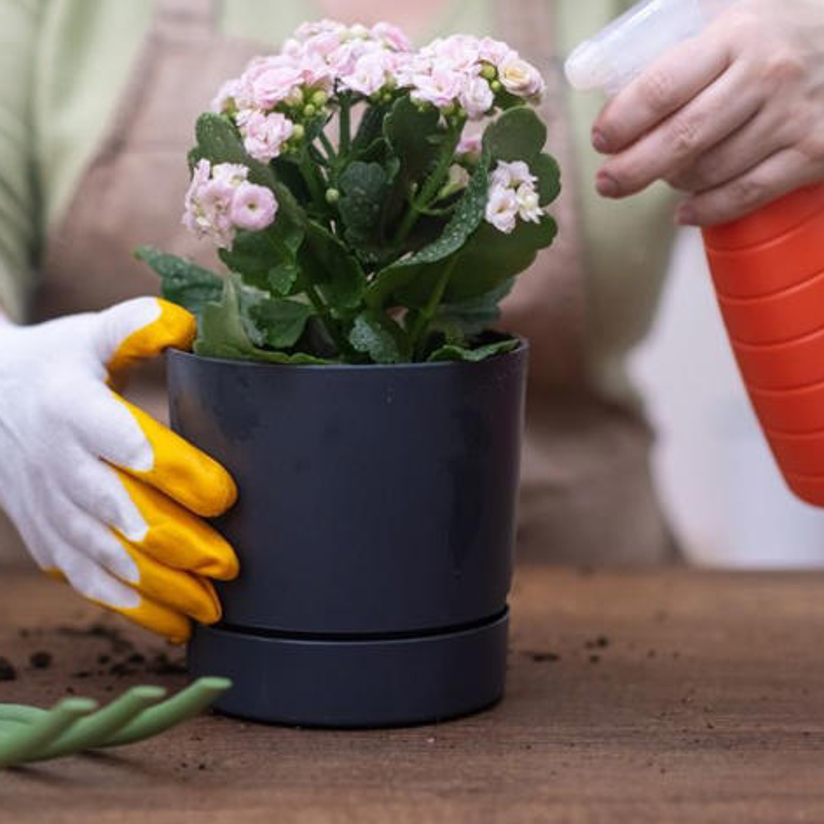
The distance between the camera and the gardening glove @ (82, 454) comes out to 103.3 cm.
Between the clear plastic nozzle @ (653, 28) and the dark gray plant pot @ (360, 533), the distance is 25.4 cm.
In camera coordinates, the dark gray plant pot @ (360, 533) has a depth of 97.3 cm.
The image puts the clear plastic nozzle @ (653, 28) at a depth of 104.9 cm.
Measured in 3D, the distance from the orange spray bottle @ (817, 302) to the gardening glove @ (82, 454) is 31.1 cm.
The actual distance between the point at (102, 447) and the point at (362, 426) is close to 12.2 cm.
